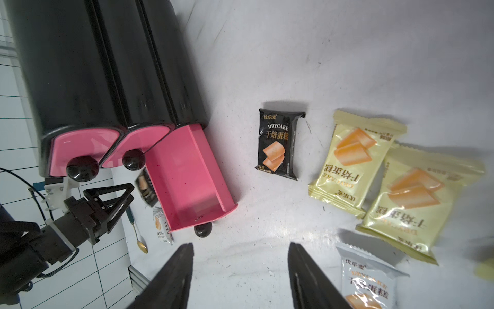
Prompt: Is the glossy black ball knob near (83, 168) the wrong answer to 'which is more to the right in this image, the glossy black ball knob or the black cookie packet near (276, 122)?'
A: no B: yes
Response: B

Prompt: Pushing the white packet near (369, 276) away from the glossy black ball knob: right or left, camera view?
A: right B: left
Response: A

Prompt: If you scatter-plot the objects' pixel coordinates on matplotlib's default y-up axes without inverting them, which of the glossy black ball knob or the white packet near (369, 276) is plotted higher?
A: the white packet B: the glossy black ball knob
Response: A

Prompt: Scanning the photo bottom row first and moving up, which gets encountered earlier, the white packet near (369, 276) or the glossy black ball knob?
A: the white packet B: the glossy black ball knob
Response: A

